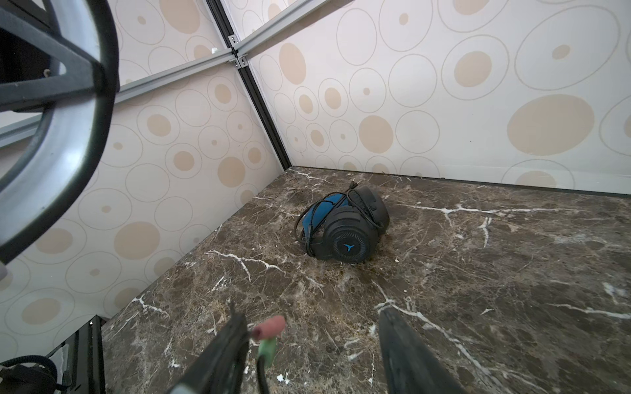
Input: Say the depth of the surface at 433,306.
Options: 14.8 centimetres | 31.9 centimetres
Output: 31.9 centimetres
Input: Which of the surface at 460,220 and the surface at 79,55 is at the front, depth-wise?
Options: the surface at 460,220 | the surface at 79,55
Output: the surface at 79,55
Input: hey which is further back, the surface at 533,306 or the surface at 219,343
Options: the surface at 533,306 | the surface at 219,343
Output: the surface at 533,306
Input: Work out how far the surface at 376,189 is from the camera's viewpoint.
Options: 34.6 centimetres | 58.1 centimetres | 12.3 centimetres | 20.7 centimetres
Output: 58.1 centimetres
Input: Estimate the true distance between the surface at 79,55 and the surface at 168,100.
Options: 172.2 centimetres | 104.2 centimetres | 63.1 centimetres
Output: 63.1 centimetres
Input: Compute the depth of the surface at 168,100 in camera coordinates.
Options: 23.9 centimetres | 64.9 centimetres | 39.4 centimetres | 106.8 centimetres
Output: 64.9 centimetres
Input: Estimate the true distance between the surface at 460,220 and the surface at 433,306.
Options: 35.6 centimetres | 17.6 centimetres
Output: 17.6 centimetres
